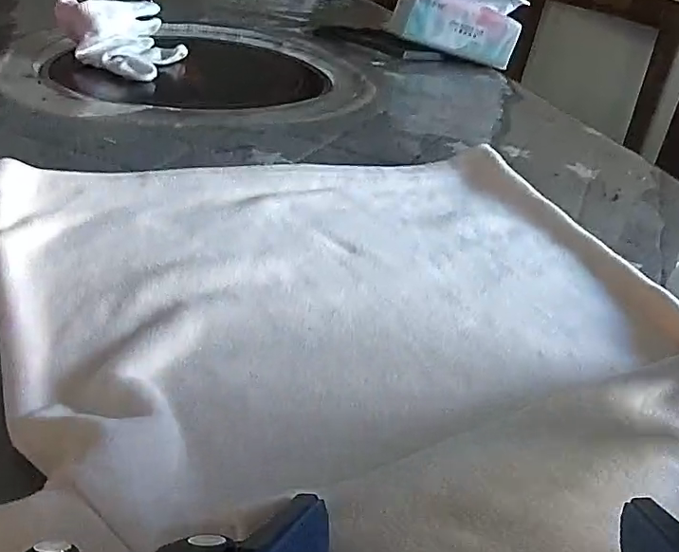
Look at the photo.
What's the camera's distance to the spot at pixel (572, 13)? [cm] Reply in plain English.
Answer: The spot at pixel (572, 13) sits 254.8 cm from the camera.
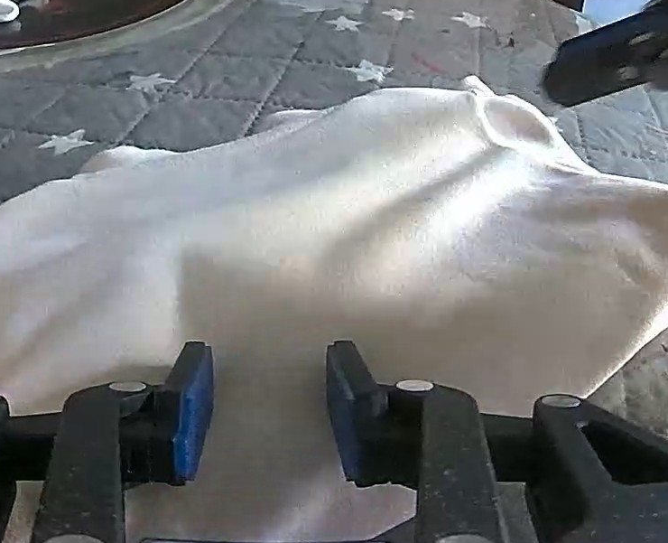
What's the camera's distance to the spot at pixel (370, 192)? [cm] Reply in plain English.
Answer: The spot at pixel (370, 192) sits 20.9 cm from the camera.
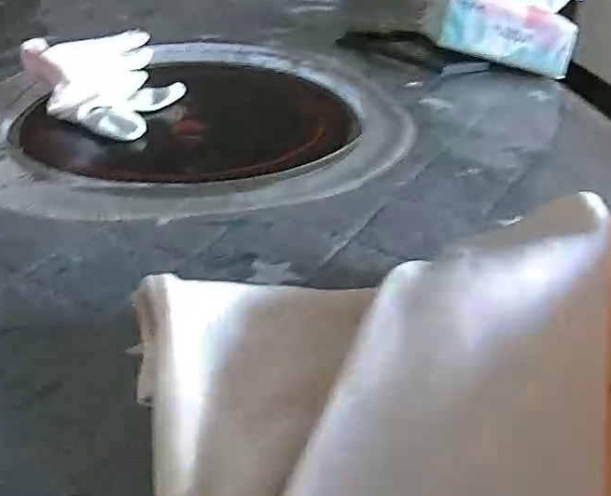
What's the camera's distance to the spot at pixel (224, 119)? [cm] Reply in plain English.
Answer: The spot at pixel (224, 119) sits 46.0 cm from the camera.
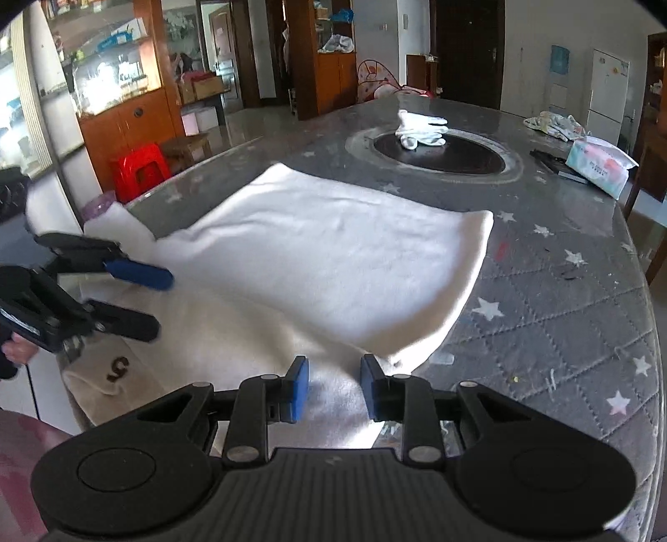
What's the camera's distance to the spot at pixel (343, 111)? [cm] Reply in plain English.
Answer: The spot at pixel (343, 111) sits 71.8 cm from the camera.
